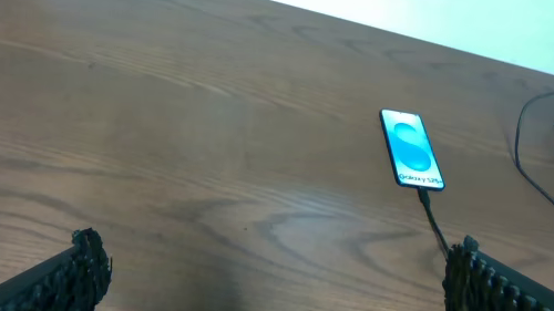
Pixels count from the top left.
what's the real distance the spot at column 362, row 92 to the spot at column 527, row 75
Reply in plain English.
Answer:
distance from the spot at column 362, row 92 to the spot at column 527, row 75 is roughly 48.6 cm
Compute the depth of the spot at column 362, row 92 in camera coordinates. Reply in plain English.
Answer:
The distance between the camera and the spot at column 362, row 92 comes out to 64.9 cm.
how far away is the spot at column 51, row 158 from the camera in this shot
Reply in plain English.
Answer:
The spot at column 51, row 158 has a depth from the camera of 42.3 cm.
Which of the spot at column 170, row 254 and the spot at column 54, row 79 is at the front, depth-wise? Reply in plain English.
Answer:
The spot at column 170, row 254 and the spot at column 54, row 79 differ in depth, and the closer of them is the spot at column 170, row 254.
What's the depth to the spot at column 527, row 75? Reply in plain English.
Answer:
The distance between the camera and the spot at column 527, row 75 comes out to 84.1 cm.
